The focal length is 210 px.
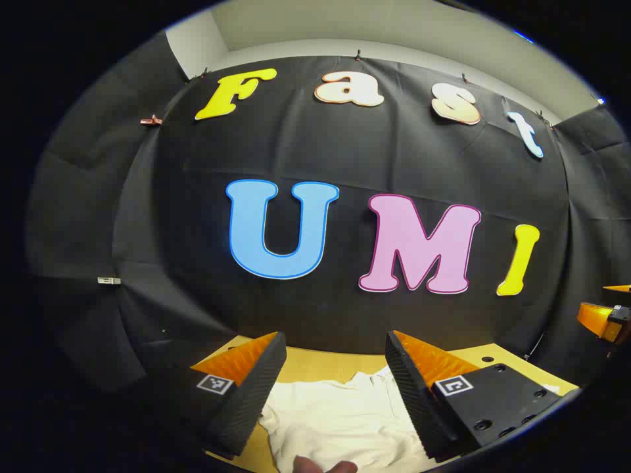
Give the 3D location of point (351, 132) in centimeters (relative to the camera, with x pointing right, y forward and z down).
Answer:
(10.1, 55.4, -35.6)

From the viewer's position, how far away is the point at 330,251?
1.909 feet

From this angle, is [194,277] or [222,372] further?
[194,277]

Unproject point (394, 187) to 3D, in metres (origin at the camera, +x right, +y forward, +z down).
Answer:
(0.215, 0.541, -0.156)

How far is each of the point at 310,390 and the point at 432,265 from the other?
0.528 metres

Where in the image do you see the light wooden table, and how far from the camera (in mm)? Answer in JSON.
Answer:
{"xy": [325, 364], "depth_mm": 590}

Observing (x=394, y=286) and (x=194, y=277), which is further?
(x=194, y=277)

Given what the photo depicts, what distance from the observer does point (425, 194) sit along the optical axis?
0.529 metres

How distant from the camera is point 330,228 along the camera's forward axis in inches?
22.66

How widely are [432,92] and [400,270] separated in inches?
28.56

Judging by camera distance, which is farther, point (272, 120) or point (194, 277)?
point (194, 277)

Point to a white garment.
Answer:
[338,420]

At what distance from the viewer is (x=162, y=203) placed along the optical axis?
642mm

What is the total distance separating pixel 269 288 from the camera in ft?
2.058

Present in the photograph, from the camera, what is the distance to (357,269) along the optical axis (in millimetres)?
577

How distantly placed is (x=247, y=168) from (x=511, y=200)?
0.892 m

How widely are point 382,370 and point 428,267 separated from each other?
418 mm

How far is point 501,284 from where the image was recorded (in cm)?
51.0

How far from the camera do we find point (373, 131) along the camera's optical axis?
545mm
